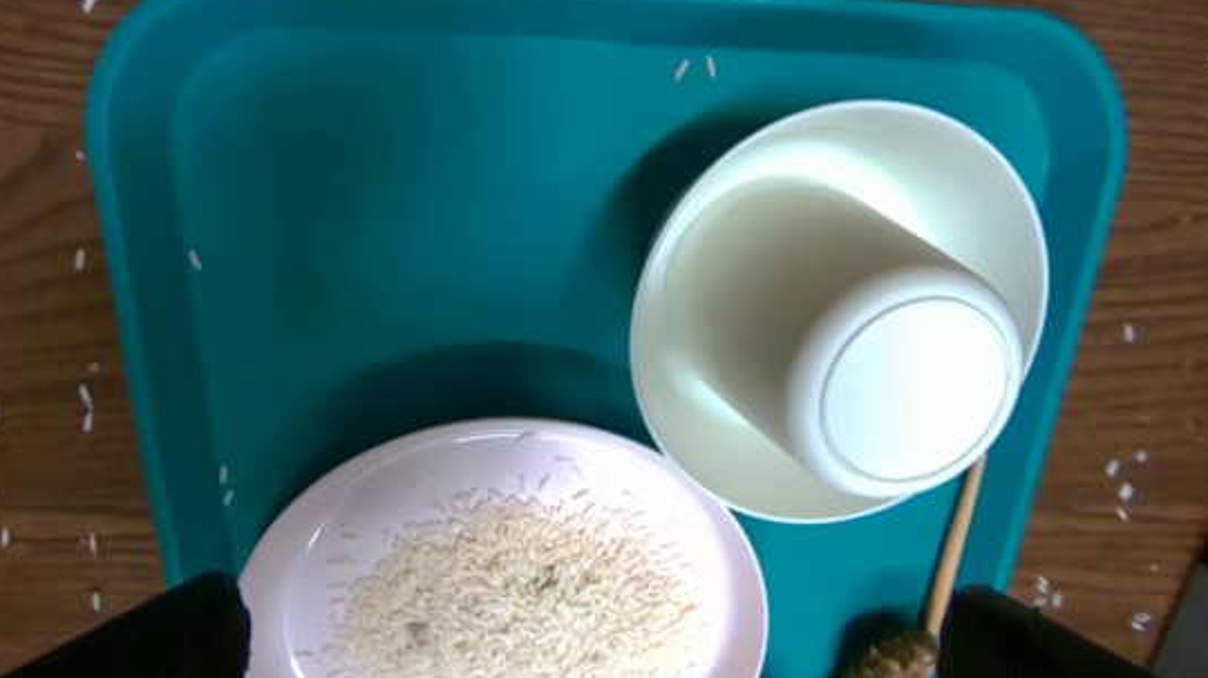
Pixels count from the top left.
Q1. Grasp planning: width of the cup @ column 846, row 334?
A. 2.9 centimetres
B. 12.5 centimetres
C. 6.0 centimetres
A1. C.

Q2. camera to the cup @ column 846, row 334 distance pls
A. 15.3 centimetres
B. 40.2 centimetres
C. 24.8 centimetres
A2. A.

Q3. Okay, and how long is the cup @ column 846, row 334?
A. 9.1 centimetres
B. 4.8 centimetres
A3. A.

